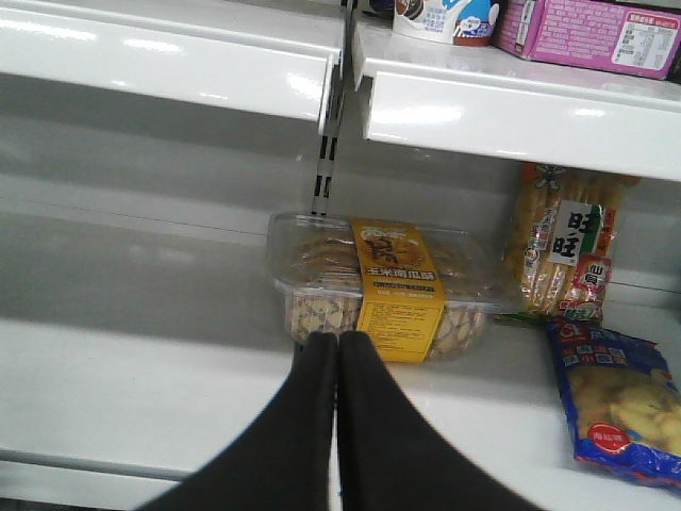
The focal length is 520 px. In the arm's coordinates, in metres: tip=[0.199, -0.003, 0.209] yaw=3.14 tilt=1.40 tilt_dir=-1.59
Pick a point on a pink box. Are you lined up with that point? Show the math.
Pink box: at (592, 34)
Spot straight below the gripper: below the picture
Error right in the picture: about 0.137 m
Error up in the picture: about 0.226 m
Picture right, in the arm's axes = (cos(yaw), sin(yaw)) = (cos(3.14), sin(3.14)) = (-1.000, 0.002)
Picture up, in the arm's axes = (-sin(yaw), cos(yaw)) = (-0.002, -1.000)
Move = error right * picture right + error up * picture up = 0.137 * (-1.000, 0.002) + 0.226 * (-0.002, -1.000) = (-0.137, -0.226) m
Goal = tip + move = (0.199, -0.003) + (-0.137, -0.226) = (0.062, -0.229) m
Distance to move = sqrt((-0.137)^2 + (-0.226)^2) = 0.264 m
Lined up (within 0.02 m)? 0.264 >= 0.02, so no
